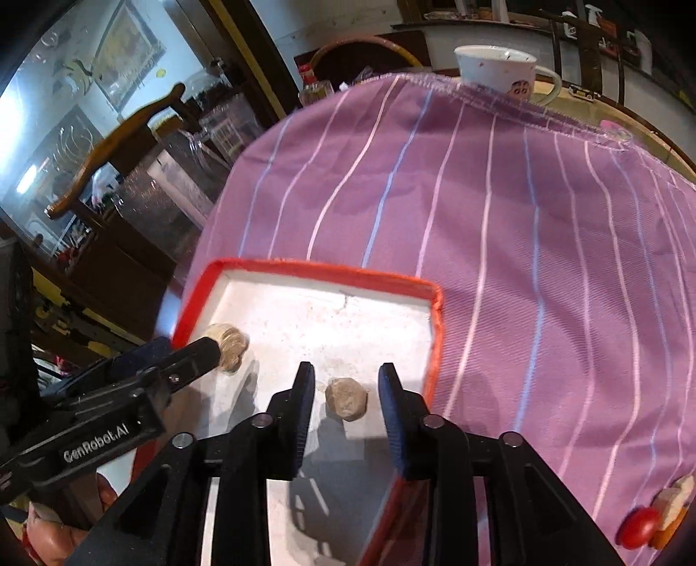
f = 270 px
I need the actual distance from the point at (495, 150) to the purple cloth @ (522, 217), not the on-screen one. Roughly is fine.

around 11 centimeters

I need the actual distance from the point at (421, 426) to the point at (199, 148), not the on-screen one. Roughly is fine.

around 41 centimeters

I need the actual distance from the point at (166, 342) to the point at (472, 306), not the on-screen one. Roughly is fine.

around 22 centimeters

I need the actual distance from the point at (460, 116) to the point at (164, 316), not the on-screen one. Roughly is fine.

around 45 centimeters

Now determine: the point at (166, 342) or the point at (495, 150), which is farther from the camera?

the point at (495, 150)

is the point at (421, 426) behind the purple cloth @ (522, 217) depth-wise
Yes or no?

no

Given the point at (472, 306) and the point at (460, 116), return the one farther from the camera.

the point at (460, 116)

